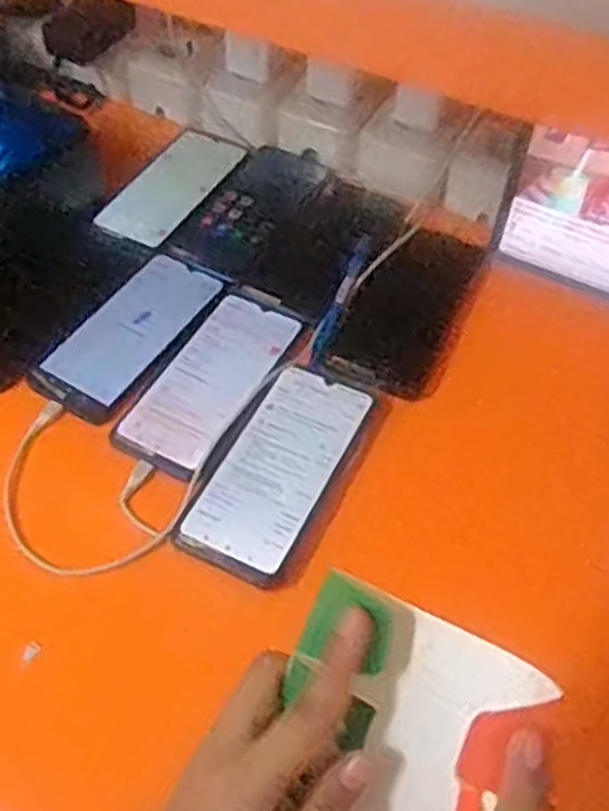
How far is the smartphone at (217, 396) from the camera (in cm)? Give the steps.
Edges: (264, 306), (146, 461)
Actual size parallel to the image plane ~ 14.1 cm
Size in pixels = sqrt((264 - 146)**2 + (461 - 306)**2) = 195 px
Focal length ~ 900 px
Distance from the camera = focal length * actual size / size in pixels = 900 * 14.1 / 195 = 65.1 cm
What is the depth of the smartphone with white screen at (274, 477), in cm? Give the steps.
Edges: (327, 380), (220, 567)
Actual size parallel to the image plane ~ 14.4 cm
Size in pixels = sqrt((327 - 220)**2 + (567 - 380)**2) = 215 px
Distance from the camera = focal length * actual size / size in pixels = 900 * 14.4 / 215 = 60.3 cm
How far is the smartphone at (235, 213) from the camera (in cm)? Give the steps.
Edges: (301, 155), (199, 265)
Actual size parallel to the image plane ~ 12.8 cm
Size in pixels = sqrt((301 - 199)**2 + (265 - 155)**2) = 150 px
Distance from the camera = focal length * actual size / size in pixels = 900 * 12.8 / 150 = 76.8 cm
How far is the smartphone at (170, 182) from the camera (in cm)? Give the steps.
Edges: (120, 237), (219, 139)
Actual size parallel to the image plane ~ 12.2 cm
Size in pixels = sqrt((219 - 120)**2 + (237 - 139)**2) = 139 px
Distance from the camera = focal length * actual size / size in pixels = 900 * 12.2 / 139 = 79.0 cm
